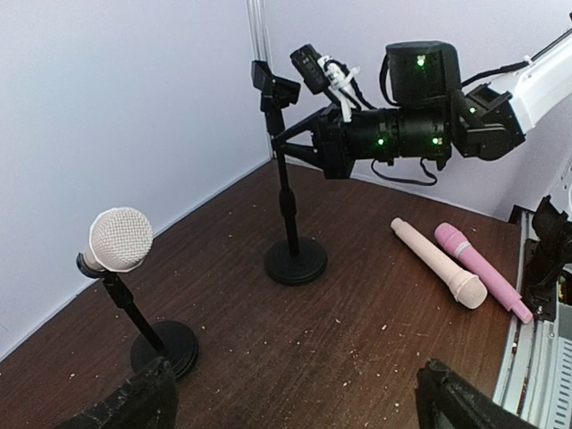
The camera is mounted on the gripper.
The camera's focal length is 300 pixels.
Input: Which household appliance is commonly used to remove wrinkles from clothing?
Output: A clothes iron
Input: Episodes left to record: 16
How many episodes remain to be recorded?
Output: 16 episodes
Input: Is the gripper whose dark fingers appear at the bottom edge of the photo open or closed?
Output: The gripper at the bottom edge is open.
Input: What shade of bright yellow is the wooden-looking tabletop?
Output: It is dark brown, not yellow.
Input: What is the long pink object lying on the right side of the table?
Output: It is a pink microphone.
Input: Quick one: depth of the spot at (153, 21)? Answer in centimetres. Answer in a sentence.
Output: The distance between the lens and the spot at (153, 21) is 50.1 cm.
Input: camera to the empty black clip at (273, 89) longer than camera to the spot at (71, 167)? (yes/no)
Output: No
